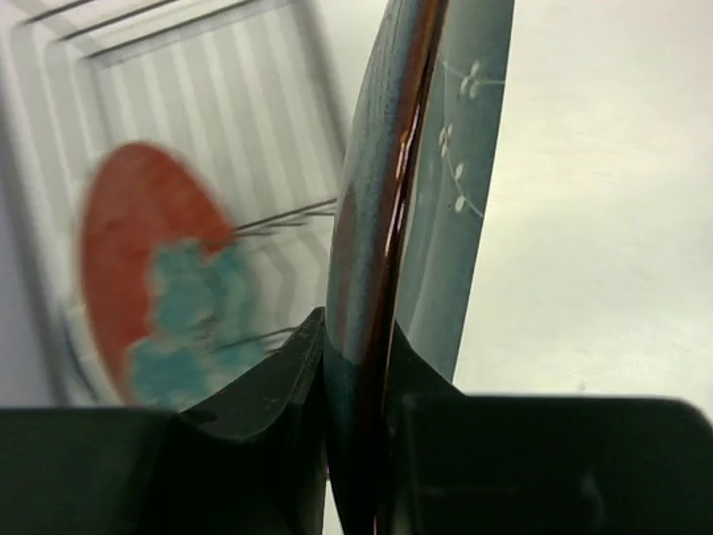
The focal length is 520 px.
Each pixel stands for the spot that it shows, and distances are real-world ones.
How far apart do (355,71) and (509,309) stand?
0.239m

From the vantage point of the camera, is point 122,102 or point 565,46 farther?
point 122,102

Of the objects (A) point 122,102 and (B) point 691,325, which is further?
(A) point 122,102

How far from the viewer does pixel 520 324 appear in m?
0.418

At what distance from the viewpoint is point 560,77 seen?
415 mm

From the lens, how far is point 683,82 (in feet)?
1.312

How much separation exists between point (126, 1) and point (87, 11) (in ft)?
0.129

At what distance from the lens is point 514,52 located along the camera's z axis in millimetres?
421

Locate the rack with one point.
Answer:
(217, 86)

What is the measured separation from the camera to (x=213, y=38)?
0.462m

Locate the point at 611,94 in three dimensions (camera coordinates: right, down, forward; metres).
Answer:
(0.207, -0.140, 0.408)

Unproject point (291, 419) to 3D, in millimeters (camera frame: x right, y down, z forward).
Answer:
(-10, 22, 76)

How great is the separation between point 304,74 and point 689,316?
0.376 meters

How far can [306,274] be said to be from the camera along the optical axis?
44.5 centimetres

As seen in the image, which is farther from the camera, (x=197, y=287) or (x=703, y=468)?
(x=197, y=287)

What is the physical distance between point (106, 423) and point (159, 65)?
50.4cm

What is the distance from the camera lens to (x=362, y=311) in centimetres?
9.3

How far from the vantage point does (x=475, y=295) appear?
423mm
